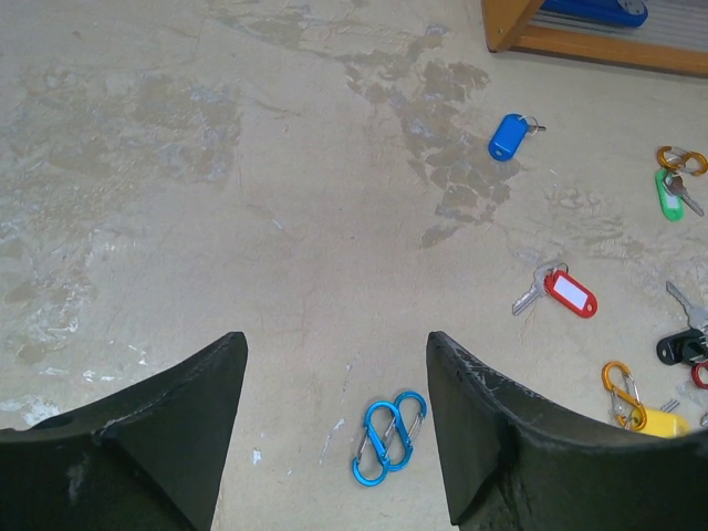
(1) Would it be wrong to say the gripper is to the right of the green-tagged key @ (664, 193) in the wrist camera image?
[1] yes
[2] no
Solution: 1
(2) Nudging the orange clip @ (683, 160) so it sits nearer the image's vertical centre line means moving it which way, right or left?
[1] left
[2] right
Solution: 1
(3) If the robot was trying to centre the green-tagged key @ (664, 193), did its aim overshoot to the right?
[1] no
[2] yes
Solution: 1
